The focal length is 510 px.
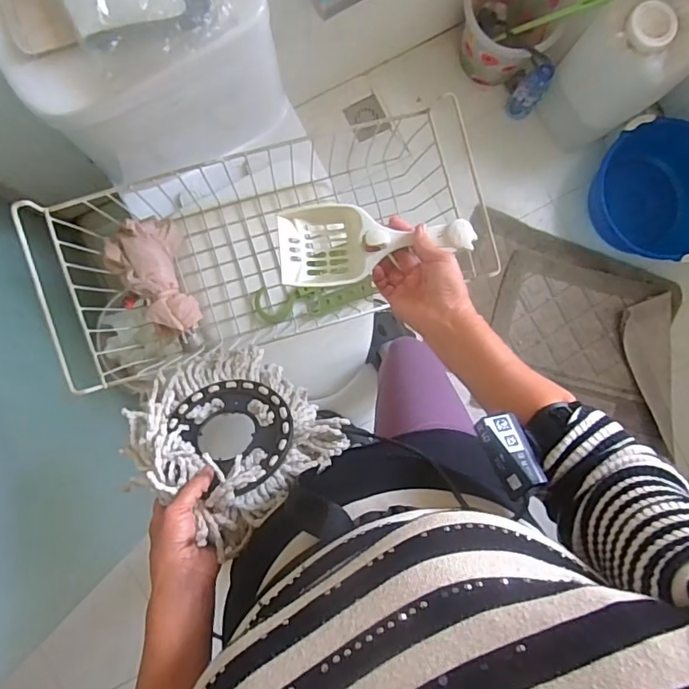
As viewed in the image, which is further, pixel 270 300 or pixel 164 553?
pixel 270 300

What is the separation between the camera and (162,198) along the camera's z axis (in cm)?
91.3

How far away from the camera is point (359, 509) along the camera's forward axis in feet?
1.47

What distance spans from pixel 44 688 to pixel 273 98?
173.5cm

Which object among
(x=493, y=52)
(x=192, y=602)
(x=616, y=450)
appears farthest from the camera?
(x=493, y=52)

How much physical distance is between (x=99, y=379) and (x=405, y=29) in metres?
1.15

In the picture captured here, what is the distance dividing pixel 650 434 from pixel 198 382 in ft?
4.17

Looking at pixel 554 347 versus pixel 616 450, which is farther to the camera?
pixel 554 347

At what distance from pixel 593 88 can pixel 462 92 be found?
395 mm

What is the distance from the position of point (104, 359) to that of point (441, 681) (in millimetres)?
1047

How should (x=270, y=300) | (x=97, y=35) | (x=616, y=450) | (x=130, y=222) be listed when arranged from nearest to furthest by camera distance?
(x=616, y=450) < (x=97, y=35) < (x=130, y=222) < (x=270, y=300)

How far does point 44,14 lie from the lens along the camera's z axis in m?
0.65

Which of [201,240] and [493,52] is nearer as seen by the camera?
[201,240]

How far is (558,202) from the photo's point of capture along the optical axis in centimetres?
141.9

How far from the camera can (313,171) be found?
3.149 ft

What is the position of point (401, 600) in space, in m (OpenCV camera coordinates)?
(0.030, 0.135, 0.267)

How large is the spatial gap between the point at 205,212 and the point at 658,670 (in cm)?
90.5

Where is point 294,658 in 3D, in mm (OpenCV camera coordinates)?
(-26, 164, 266)

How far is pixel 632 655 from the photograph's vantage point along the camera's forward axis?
0.19 meters

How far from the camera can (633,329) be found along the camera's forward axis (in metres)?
1.36

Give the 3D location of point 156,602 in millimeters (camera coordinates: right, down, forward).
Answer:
(-173, 238, 475)

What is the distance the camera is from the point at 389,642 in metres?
0.25

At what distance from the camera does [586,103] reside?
1.21 meters
